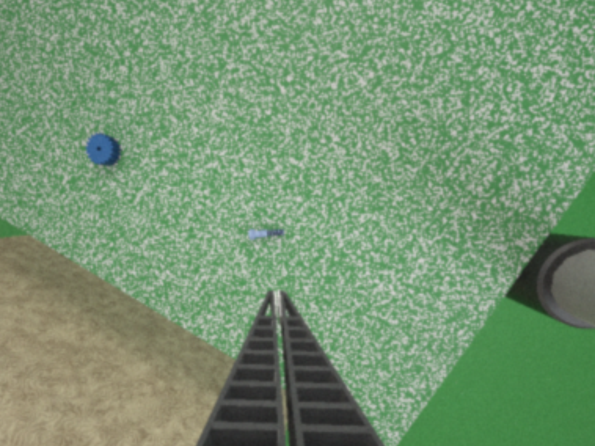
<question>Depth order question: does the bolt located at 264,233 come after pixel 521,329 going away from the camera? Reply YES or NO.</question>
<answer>NO</answer>
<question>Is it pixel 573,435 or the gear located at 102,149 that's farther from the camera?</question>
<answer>pixel 573,435</answer>
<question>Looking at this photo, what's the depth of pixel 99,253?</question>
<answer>34.6 cm</answer>
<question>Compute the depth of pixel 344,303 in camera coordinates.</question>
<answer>34.2 cm</answer>
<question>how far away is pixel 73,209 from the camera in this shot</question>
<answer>34.4 cm</answer>
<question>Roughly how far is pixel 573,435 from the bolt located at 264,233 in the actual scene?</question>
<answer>158.5 cm</answer>
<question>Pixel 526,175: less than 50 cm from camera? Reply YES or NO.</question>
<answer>YES</answer>
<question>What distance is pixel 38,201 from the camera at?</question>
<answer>34.4 cm</answer>
